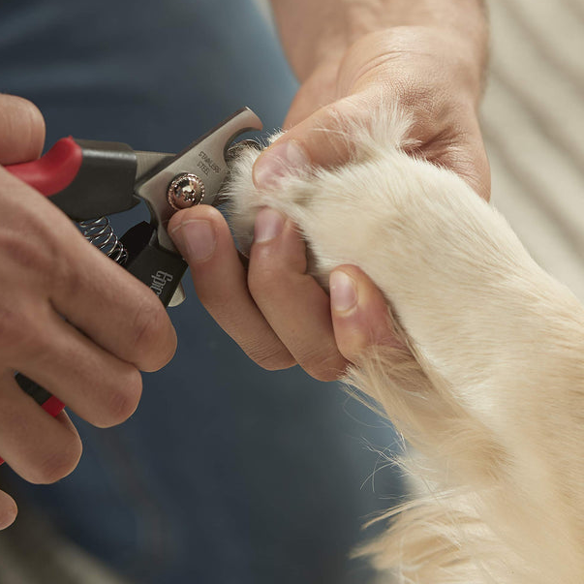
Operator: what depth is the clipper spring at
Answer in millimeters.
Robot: 479 millimetres
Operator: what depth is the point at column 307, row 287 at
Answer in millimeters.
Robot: 488 millimetres
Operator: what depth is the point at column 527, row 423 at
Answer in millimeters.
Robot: 432 millimetres
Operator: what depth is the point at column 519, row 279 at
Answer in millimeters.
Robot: 449 millimetres
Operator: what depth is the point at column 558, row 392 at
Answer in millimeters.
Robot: 428 millimetres
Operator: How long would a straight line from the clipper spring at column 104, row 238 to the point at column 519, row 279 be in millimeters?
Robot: 153 millimetres
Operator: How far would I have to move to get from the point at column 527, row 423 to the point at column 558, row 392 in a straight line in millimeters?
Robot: 15 millimetres
